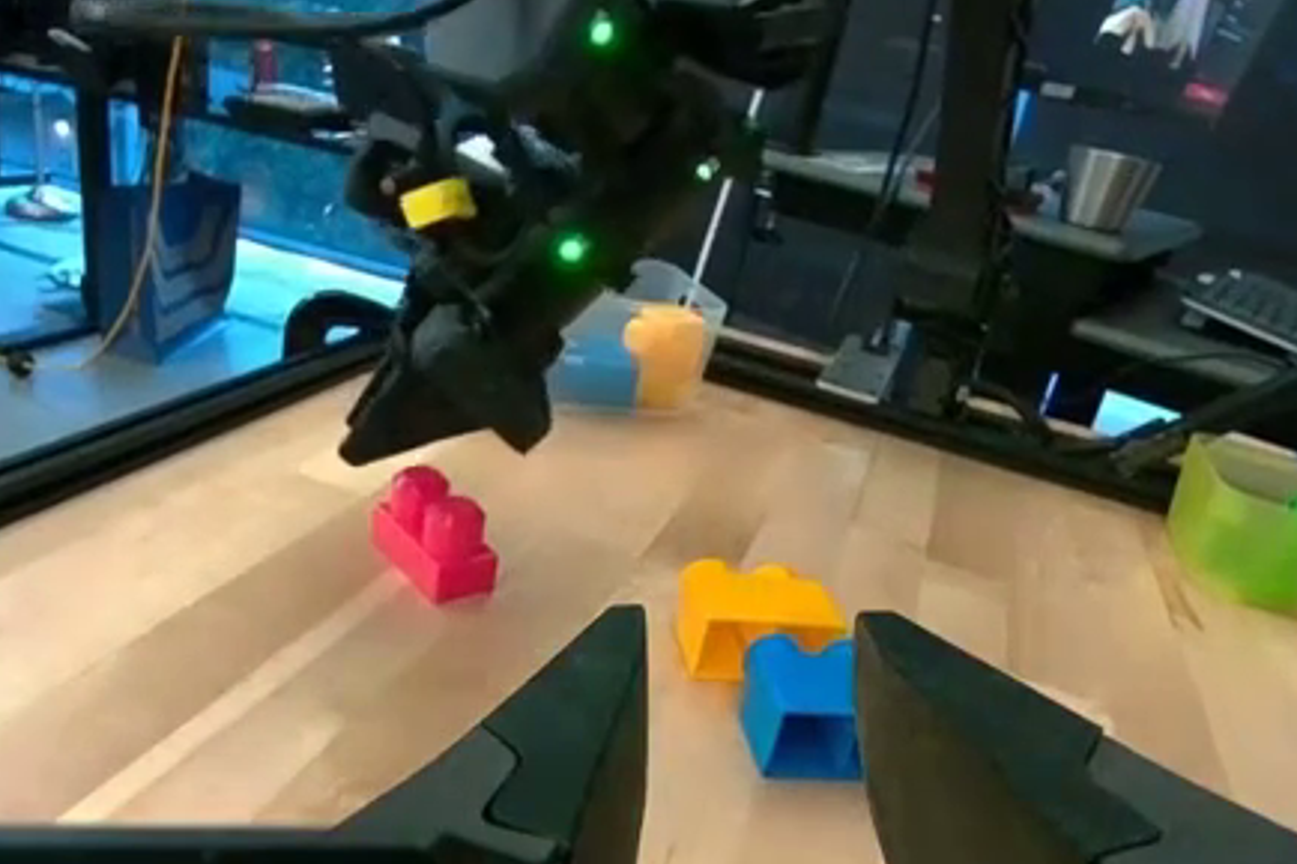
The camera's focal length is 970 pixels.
- Does a 0.03m opening suffice to grasp the red block seen at column 431, row 527 across its width?
- No.
- The red block seen at column 431, row 527 — how long is it?
- 0.066m.
- what depth is the red block seen at column 431, row 527 at
- 0.424m.
